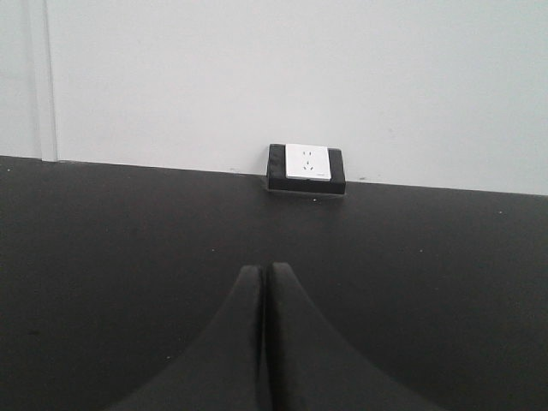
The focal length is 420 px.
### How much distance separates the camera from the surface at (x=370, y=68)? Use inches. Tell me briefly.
The depth is 31.8 in.

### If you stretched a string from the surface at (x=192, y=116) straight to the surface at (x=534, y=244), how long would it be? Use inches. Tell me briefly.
I'd say 24.8 in.

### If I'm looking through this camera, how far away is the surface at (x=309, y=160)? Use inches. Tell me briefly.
The camera is 32.3 in from the surface at (x=309, y=160).

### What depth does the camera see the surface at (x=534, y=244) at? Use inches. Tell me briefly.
It's roughly 26.1 in from the lens.

